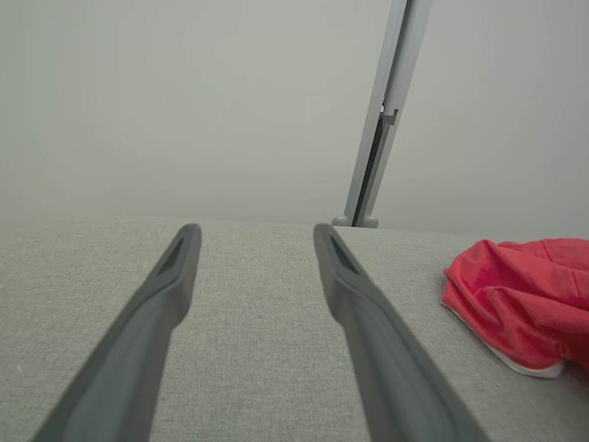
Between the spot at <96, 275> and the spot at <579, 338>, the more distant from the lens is the spot at <96, 275>.
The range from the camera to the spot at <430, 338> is 10 inches.
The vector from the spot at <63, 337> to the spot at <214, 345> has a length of 5 inches.
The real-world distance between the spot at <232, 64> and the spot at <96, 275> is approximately 19 inches.
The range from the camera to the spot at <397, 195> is 30 inches.
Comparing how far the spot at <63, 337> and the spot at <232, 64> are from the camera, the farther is the spot at <232, 64>.
